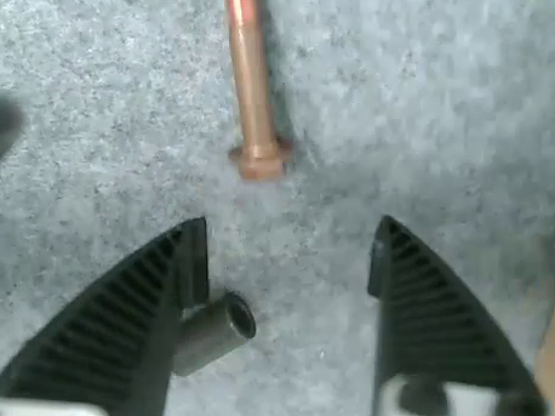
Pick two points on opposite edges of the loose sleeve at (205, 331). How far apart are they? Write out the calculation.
Actual size ~ 1.9 cm
Edge pixels: (192, 313), (223, 356)
Size in pixels = sqrt((223 - 192)**2 + (356 - 313)**2) = 53 px
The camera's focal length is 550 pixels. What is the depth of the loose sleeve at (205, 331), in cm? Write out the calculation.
Distance from the camera = focal length * actual size / size in pixels = 550 * 1.9 / 53 = 19.7 cm
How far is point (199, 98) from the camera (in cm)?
17.3
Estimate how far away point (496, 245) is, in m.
0.193
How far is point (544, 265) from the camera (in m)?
0.196
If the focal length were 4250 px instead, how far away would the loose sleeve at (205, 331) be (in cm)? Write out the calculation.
Distance from the camera = focal length * actual size / size in pixels = 4250 * 1.9 / 53 = 152.4 cm
